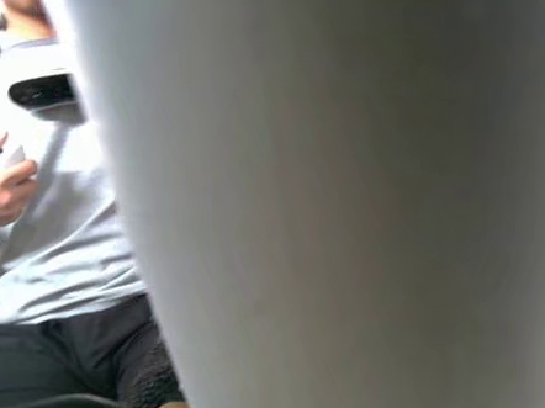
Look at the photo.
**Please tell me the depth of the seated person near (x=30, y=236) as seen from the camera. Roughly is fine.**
Estimated at 38 inches.

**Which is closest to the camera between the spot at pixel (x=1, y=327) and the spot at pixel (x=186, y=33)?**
The spot at pixel (x=186, y=33) sits closer.

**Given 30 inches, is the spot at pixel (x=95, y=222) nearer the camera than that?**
No.

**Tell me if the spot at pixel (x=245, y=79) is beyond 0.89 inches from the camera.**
Yes.

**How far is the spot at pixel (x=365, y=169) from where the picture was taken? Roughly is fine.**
Estimated at 2 inches.

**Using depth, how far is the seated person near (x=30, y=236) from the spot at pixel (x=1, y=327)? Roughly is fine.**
Looks like 7 inches.

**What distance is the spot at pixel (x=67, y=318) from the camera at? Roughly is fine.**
38 inches.

